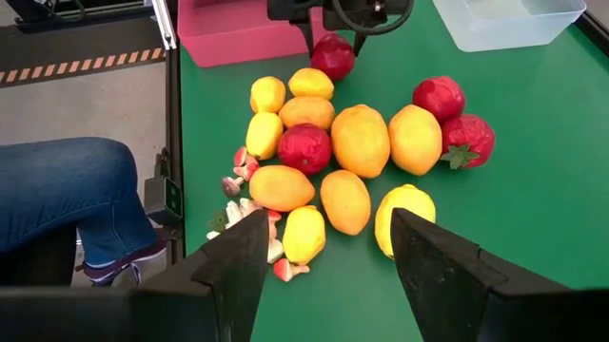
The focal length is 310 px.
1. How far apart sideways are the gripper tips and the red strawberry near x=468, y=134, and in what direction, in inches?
7.9 in right
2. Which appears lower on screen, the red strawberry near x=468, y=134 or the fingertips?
the fingertips
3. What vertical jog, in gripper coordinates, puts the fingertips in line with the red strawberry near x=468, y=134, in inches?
1.6 in down
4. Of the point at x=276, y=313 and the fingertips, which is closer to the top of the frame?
the fingertips
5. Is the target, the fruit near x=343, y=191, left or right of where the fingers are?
right
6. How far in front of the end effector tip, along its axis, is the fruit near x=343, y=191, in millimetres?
approximately 237 mm
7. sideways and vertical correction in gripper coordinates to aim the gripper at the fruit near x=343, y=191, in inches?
1.5 in right and 3.7 in down
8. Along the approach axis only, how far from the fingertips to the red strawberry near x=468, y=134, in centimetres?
approximately 29.2 cm
